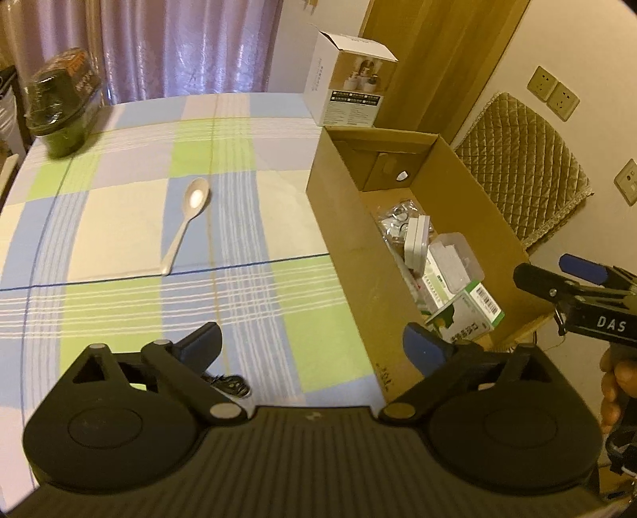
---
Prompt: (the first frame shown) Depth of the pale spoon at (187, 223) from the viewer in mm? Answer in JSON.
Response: {"value_mm": 389}

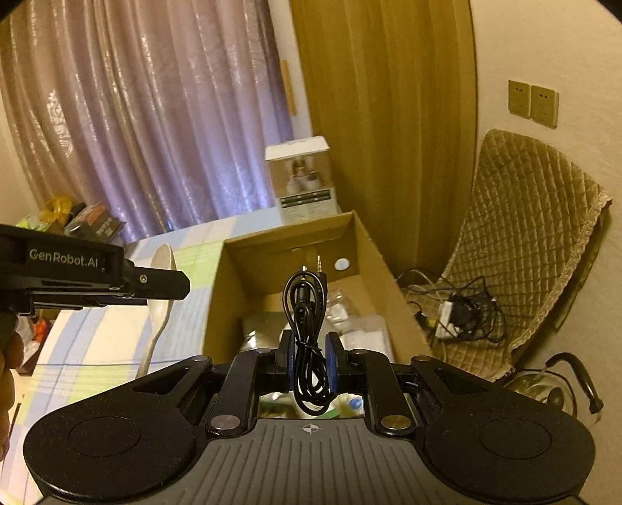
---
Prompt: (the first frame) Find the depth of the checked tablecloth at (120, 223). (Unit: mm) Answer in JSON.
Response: {"value_mm": 361}

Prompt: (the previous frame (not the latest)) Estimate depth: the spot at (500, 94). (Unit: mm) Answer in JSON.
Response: {"value_mm": 667}

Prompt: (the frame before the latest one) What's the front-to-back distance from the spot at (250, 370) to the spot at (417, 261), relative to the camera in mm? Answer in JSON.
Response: {"value_mm": 62}

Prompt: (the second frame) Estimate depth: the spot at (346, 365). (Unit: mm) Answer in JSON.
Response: {"value_mm": 97}

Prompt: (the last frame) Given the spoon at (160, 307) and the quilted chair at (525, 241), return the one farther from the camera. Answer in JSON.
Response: {"value": "quilted chair"}

